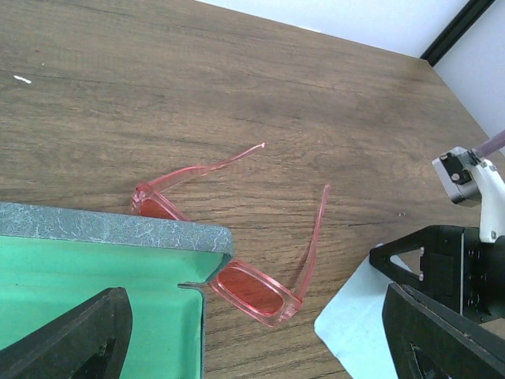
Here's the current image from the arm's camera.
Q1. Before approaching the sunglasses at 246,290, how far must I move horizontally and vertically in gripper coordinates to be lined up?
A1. The in-plane displacement from the gripper axis to the sunglasses at 246,290 amounts to 8 mm left and 102 mm down.

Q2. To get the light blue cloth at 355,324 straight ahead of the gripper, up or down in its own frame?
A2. In the gripper's frame, the vertical direction toward the light blue cloth at 355,324 is down.

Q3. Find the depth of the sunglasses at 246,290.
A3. I'd say 245 mm.

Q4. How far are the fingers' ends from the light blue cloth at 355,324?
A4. Around 203 mm to the light blue cloth at 355,324.

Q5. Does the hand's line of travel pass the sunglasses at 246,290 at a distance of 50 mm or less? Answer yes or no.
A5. no

